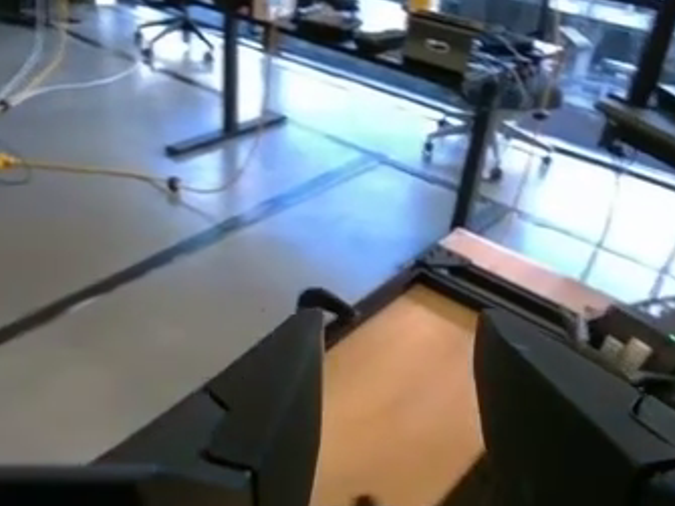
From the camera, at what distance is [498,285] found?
0.909 metres

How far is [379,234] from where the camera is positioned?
8.933 feet

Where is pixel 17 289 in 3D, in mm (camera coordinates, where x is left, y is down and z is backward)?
(1061, 119, -2165)

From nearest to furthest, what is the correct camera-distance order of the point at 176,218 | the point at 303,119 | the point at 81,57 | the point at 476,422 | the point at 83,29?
the point at 476,422, the point at 176,218, the point at 303,119, the point at 81,57, the point at 83,29

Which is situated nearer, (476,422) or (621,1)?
(476,422)

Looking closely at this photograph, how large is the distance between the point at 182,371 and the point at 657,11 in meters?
1.518

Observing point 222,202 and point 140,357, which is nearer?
point 140,357

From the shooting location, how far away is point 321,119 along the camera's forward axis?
369.1 centimetres

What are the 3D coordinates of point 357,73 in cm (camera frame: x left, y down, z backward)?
(-13.7, -123.3, -444.5)

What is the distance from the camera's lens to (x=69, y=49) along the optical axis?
4221 millimetres

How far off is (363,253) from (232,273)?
0.538 metres

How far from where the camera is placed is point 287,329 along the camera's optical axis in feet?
0.323

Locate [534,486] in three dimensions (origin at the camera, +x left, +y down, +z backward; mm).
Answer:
(-25, 29, -82)

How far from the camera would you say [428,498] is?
621 mm

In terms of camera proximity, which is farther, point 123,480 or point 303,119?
point 303,119

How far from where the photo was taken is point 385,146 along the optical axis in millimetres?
3491

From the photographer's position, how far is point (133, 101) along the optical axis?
141.32 inches

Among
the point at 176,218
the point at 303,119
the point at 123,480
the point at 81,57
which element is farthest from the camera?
the point at 81,57

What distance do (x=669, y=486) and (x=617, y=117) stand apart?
4.213 ft

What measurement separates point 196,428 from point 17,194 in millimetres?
2908

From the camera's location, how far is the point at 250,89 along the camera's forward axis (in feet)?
12.994

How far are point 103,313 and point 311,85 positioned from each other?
8.138ft

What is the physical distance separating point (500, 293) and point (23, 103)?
128.12 inches
